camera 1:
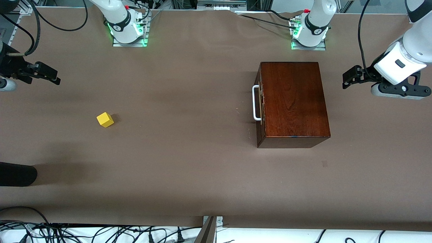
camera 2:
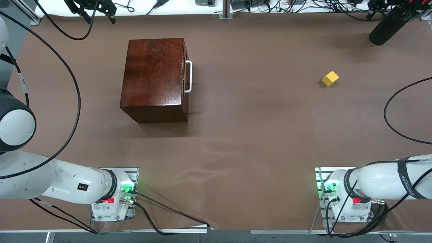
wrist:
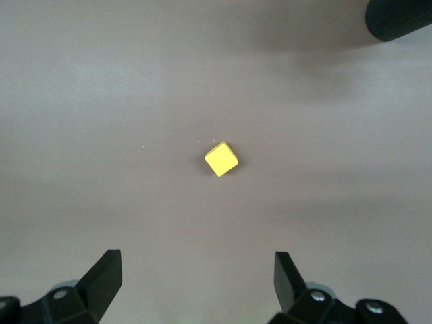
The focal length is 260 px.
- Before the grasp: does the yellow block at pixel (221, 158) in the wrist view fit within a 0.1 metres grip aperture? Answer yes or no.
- Yes
